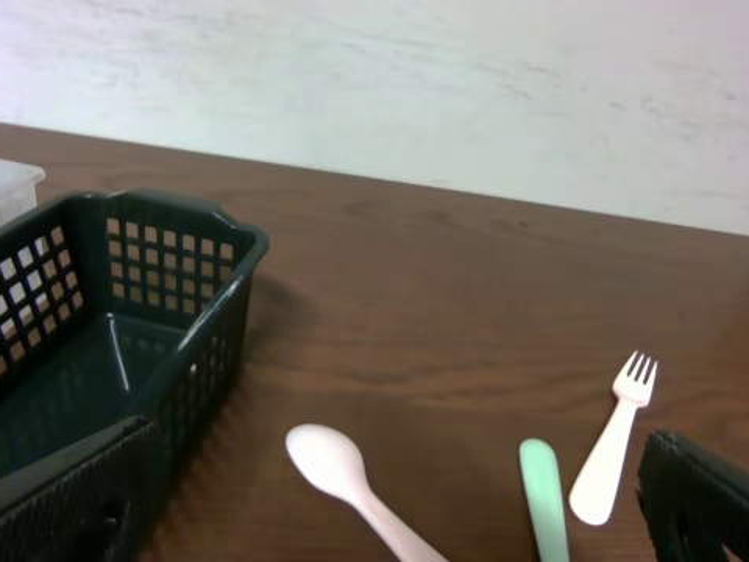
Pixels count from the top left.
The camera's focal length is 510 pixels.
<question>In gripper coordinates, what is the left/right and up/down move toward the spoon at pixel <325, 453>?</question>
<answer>Left 0.041 m and down 0.131 m</answer>
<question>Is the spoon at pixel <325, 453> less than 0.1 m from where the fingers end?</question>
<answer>No</answer>
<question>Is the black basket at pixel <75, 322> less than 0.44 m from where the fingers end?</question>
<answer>Yes</answer>
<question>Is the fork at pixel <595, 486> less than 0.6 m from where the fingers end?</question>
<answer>Yes</answer>
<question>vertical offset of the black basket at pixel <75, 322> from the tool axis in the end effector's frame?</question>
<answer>Down 0.084 m</answer>
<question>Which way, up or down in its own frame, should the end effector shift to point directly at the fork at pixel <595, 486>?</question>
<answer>Down</answer>
